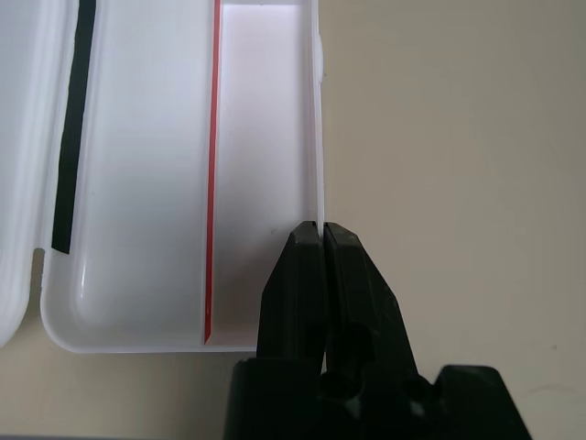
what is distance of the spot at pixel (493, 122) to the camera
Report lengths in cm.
14cm
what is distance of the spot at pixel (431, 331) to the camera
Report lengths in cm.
12cm
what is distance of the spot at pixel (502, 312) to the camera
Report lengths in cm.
12cm
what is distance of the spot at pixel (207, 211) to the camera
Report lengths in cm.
12cm
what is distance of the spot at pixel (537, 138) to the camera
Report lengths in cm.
14cm
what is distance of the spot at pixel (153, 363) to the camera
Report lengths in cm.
11cm
